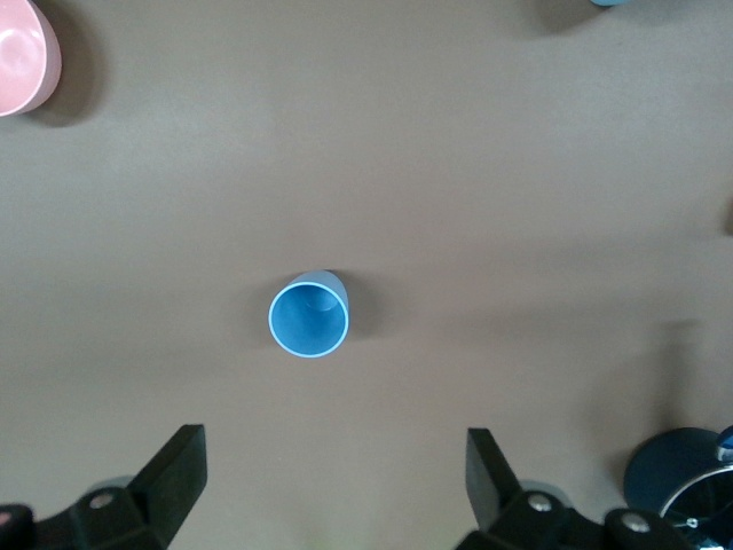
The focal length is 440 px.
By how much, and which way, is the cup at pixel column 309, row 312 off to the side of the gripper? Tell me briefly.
Maybe 2.2in left.

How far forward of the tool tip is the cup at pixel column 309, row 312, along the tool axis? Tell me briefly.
Around 14.0in forward.

